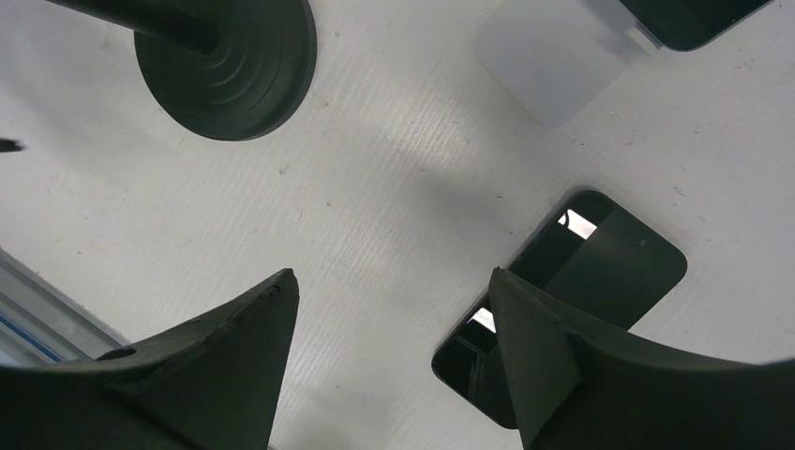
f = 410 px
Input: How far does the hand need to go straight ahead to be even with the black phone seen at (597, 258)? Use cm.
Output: The approach depth from the fingertips to the black phone seen at (597, 258) is about 4.6 cm.
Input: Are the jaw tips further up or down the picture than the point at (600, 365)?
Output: In the picture, the jaw tips appear further up.
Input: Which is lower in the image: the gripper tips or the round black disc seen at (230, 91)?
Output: In the image, the gripper tips appear lower than the round black disc seen at (230, 91).
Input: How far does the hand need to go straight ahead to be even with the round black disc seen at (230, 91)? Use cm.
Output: The approach depth from the fingertips to the round black disc seen at (230, 91) is about 13.1 cm.
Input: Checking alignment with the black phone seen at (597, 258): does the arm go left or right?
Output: Aligning the TCP with the black phone seen at (597, 258) requires a shift to the right.
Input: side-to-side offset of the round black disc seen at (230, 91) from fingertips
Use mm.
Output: Compared with the fingertips, the round black disc seen at (230, 91) sits off to the side by 97 mm left.
